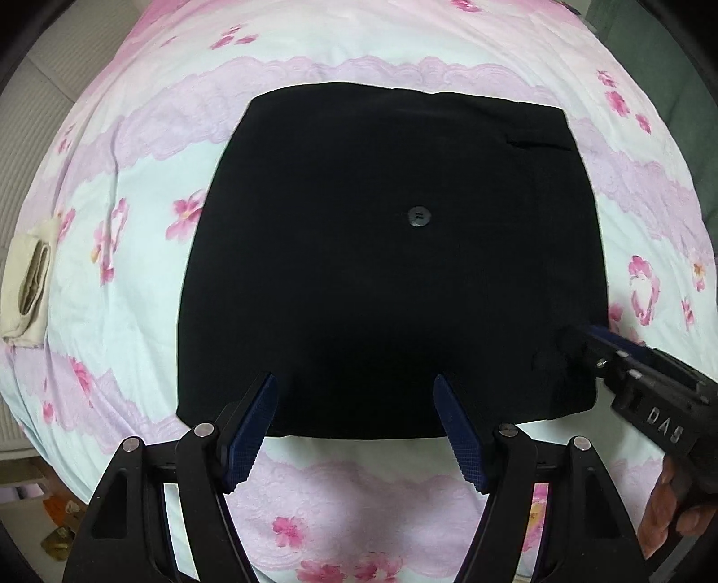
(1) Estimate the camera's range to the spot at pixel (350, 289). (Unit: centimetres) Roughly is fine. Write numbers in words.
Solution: seventeen centimetres
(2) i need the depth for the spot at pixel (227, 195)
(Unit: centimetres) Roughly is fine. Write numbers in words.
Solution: nineteen centimetres
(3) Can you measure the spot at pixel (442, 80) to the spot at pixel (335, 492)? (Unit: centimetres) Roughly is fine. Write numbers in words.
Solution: thirty-eight centimetres
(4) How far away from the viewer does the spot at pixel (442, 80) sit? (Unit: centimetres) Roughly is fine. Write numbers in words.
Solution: nineteen centimetres
